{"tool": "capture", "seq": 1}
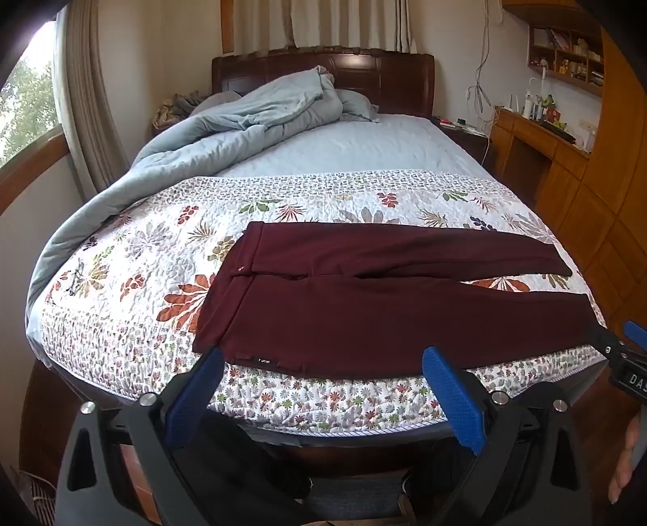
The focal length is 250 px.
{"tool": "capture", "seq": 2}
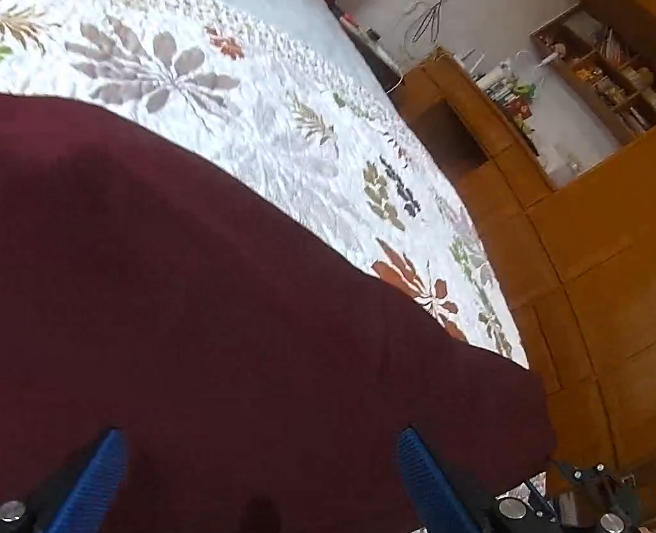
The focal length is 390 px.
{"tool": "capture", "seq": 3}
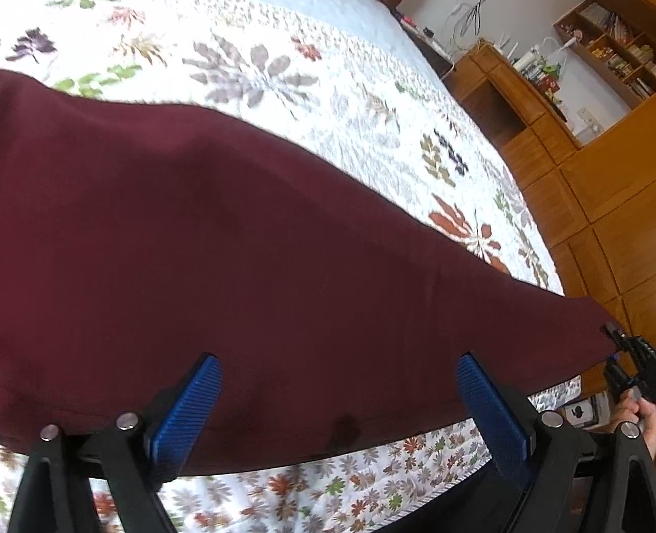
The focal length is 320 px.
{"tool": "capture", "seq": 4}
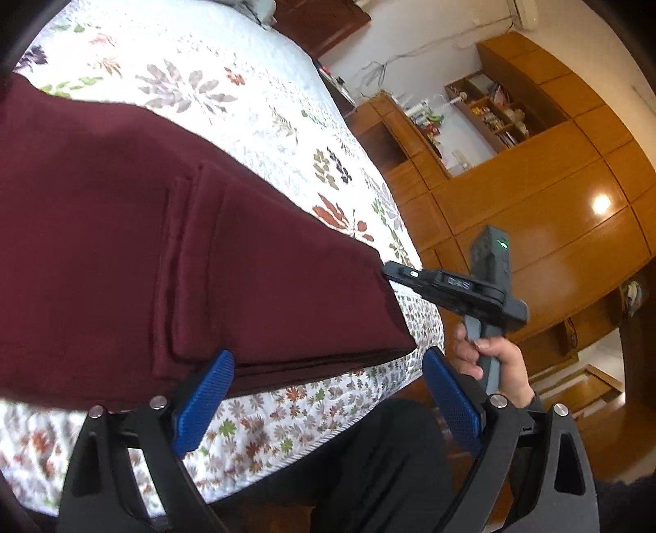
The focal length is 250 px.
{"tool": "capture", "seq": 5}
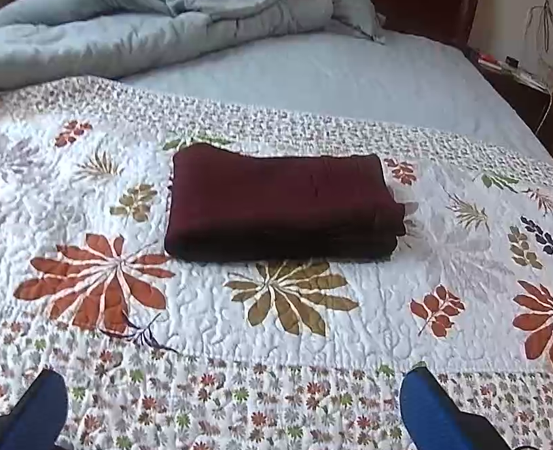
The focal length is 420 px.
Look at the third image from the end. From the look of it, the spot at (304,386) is 0.166 meters from the camera.
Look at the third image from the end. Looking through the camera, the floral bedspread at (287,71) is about 0.331 meters away.
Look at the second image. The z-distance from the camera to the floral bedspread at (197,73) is 0.319 meters.
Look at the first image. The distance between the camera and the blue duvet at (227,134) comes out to 0.967 meters.
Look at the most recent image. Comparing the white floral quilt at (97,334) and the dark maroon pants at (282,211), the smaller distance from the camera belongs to the white floral quilt.
